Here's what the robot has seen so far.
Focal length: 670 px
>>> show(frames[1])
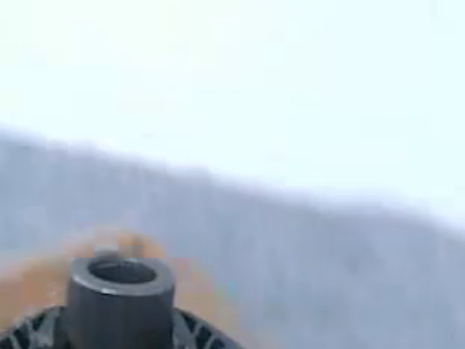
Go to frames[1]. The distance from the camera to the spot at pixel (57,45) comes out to 34.1 centimetres.
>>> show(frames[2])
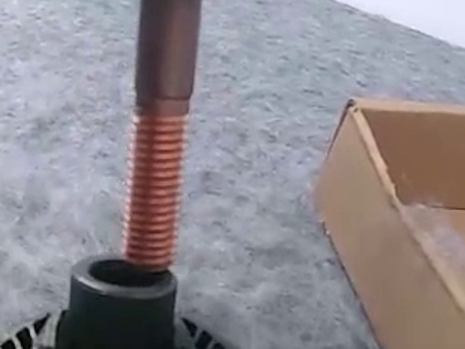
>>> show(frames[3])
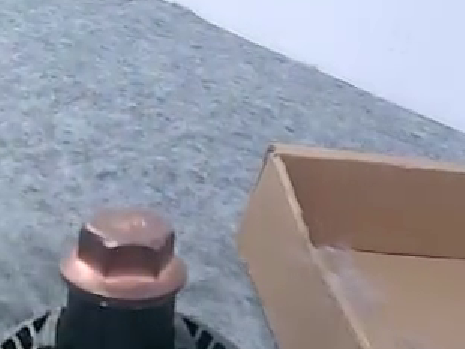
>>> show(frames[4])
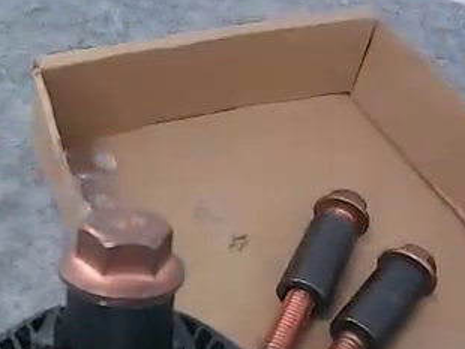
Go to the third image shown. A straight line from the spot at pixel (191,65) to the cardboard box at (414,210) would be 17.4 centimetres long.
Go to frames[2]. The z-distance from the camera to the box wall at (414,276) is 17.6 centimetres.
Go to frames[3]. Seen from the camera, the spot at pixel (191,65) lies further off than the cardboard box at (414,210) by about 12.8 centimetres.
